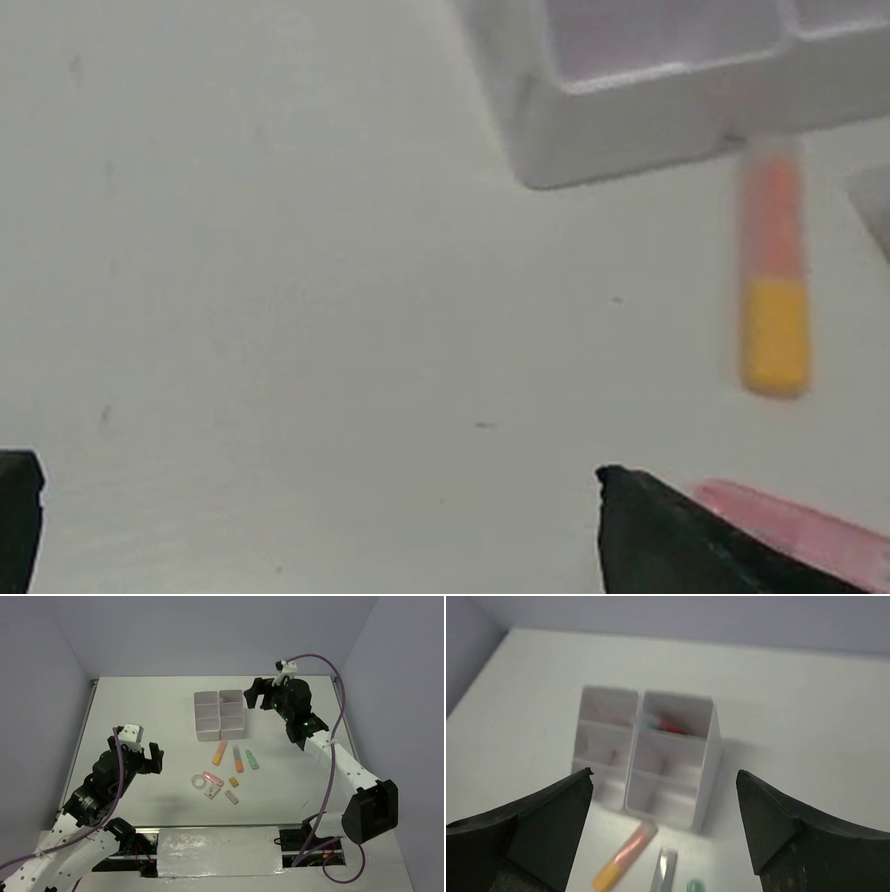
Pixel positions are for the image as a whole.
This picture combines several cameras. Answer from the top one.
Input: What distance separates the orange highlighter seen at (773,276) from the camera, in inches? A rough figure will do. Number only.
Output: 16
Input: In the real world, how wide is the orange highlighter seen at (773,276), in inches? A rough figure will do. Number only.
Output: 1
